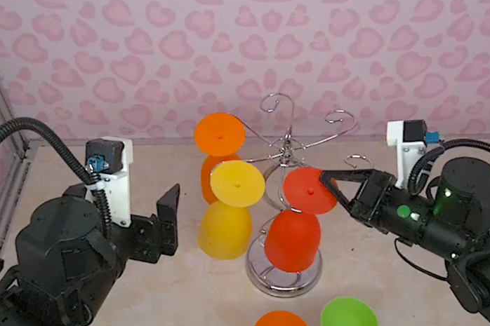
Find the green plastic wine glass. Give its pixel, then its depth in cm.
(349, 324), 82.4 cm
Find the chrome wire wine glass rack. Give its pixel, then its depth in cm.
(274, 158), 76.6 cm
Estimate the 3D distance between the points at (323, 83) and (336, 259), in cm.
38.6
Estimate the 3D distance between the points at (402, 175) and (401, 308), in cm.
40.9
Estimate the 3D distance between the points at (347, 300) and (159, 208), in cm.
35.7
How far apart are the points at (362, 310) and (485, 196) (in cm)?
31.7
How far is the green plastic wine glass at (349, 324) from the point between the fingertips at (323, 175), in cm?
26.4
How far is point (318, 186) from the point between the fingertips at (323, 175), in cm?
1.9
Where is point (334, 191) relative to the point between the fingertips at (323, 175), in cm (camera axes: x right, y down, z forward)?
1.0, 2.2, -2.3
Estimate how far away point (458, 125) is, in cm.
124.3
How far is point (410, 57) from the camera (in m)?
1.103
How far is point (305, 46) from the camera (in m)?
1.079
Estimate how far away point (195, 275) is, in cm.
100.8
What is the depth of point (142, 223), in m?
0.554
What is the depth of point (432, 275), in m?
0.632
